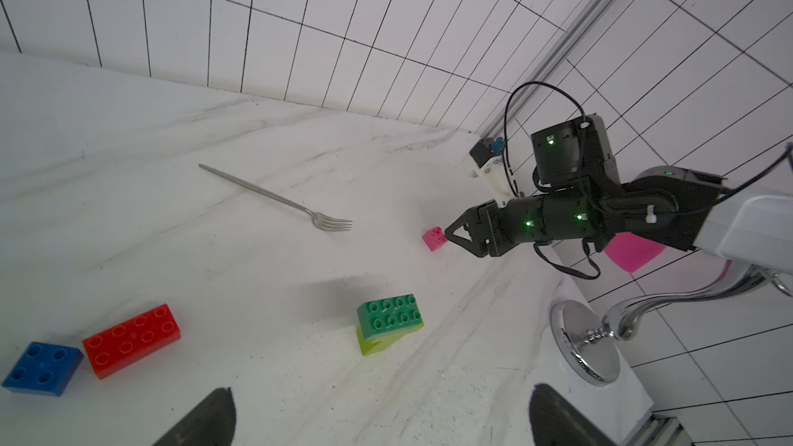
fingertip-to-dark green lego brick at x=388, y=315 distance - 22.2 cm
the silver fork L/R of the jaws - Left
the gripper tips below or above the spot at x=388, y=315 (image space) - Below
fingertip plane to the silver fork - 34.6 cm
